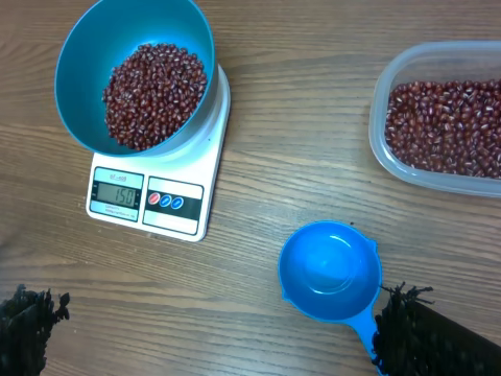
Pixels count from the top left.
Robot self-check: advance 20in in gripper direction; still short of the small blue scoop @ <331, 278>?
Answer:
No.
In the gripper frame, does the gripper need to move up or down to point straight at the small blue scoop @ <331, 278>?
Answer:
Down.
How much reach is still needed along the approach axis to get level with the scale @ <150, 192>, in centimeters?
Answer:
Approx. 27.5cm.
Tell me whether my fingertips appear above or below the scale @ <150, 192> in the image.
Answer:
Below.
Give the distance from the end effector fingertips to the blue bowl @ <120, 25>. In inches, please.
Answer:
Approx. 13.8in.
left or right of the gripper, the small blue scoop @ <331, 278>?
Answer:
Right.
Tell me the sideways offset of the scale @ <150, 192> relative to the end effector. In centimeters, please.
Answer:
Left by 8.1cm.
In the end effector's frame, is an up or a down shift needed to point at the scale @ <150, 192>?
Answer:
Down.
